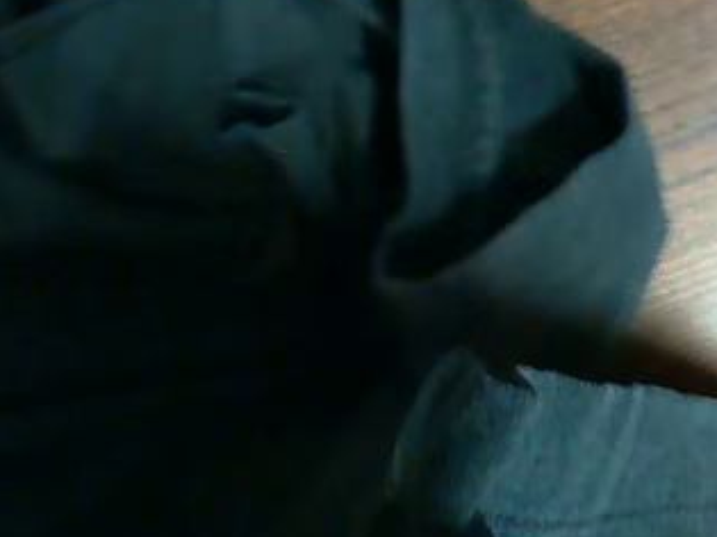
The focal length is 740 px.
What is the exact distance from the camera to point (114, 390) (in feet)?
0.68

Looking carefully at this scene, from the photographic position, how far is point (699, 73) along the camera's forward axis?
171 mm

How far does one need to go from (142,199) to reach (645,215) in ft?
0.42

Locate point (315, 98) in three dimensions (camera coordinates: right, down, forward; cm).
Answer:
(-1.0, -4.1, 18.1)

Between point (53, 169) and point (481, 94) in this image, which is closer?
point (481, 94)

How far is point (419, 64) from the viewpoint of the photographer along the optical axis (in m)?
0.17

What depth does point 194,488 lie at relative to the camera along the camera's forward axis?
0.687 feet

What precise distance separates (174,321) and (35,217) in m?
0.04

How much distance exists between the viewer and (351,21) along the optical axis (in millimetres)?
176

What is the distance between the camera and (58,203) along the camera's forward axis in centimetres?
19.7

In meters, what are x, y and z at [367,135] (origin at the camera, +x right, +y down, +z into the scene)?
(0.003, -0.032, 0.181)

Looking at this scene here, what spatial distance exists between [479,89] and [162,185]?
83mm

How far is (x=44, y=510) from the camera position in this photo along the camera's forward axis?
0.710 ft

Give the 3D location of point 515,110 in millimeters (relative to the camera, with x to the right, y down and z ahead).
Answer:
(37, -37, 172)

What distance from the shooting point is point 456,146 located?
6.84 inches

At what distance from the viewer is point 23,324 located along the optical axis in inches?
8.10

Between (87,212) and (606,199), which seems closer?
(606,199)

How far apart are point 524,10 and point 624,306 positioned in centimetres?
7.7

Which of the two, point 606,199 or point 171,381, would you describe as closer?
point 606,199

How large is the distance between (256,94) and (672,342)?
0.410 ft

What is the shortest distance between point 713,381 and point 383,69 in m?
0.12
